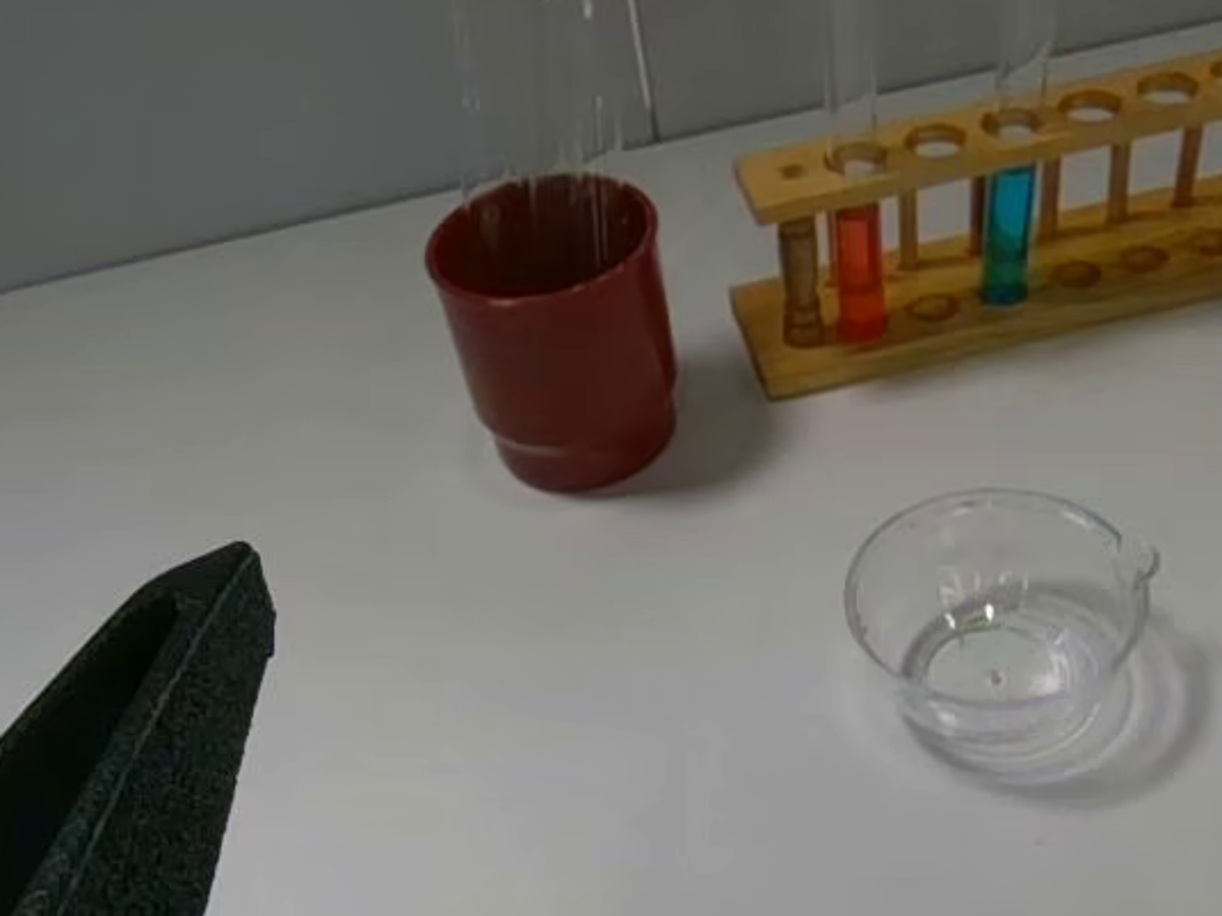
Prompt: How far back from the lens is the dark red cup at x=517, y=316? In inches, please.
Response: About 19.0 in.

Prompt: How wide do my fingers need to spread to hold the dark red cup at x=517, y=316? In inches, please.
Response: About 2.9 in.

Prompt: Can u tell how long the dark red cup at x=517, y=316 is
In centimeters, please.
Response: About 11.1 cm.

